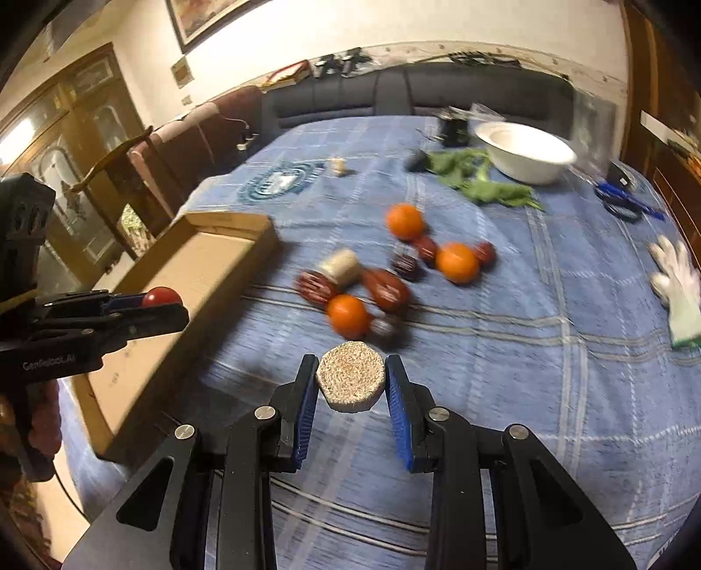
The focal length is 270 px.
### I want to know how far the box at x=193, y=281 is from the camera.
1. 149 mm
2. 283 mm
2.

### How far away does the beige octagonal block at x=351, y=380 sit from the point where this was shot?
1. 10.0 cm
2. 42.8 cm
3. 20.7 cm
1.

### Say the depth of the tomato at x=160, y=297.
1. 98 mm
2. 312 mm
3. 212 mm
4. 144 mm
4.

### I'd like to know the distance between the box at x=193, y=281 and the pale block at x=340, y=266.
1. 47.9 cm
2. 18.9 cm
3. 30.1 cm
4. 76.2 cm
2.

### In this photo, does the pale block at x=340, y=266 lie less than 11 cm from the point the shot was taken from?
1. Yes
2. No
2.

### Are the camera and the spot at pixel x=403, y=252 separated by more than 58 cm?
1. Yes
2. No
2.

